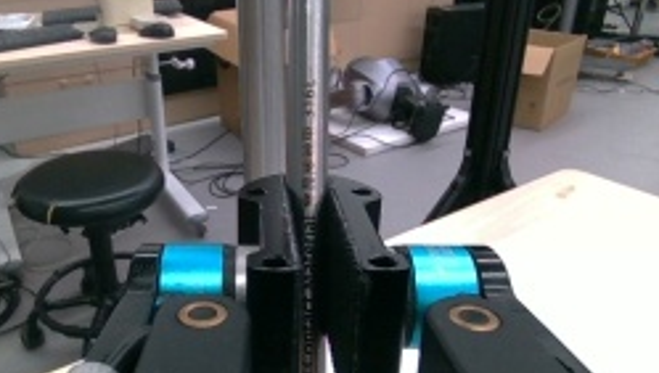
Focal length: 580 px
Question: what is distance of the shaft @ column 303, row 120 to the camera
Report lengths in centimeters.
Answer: 11.0

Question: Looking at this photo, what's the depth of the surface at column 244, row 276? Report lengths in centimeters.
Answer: 8.3

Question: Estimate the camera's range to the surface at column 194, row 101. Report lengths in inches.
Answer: 107.6

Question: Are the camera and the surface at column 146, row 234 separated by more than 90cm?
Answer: Yes

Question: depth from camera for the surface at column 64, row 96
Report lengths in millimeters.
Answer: 1793

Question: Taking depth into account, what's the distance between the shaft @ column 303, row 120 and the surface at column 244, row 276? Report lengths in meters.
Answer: 0.038

